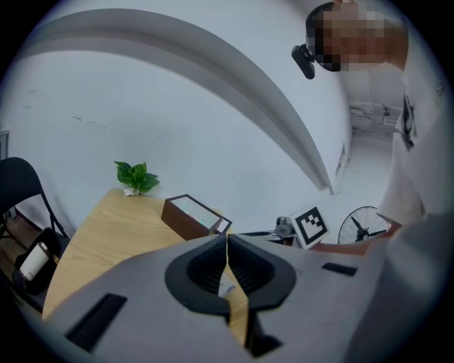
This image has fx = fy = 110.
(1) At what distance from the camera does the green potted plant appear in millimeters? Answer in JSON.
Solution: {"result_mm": 377}
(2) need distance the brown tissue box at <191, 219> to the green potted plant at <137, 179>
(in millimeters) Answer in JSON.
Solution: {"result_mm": 299}
